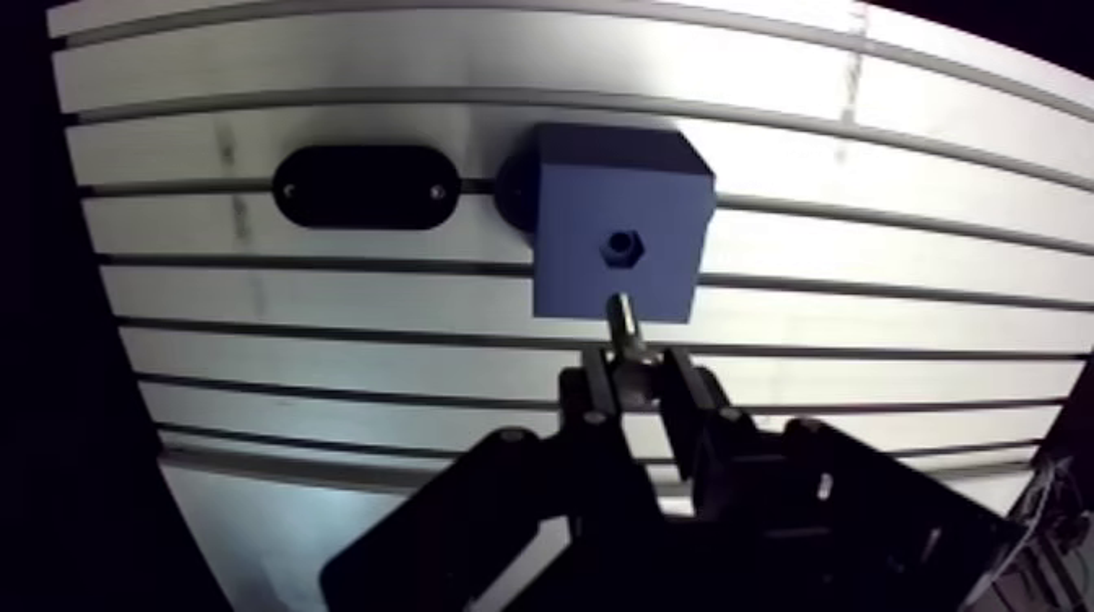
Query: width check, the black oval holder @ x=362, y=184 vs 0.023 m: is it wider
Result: Yes.
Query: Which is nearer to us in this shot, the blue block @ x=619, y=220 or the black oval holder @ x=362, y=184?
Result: That's the blue block.
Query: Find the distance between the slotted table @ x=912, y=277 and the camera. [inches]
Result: The camera is 13.8 in from the slotted table @ x=912, y=277.
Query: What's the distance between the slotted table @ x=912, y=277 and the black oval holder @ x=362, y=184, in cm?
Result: I get 34.3 cm.
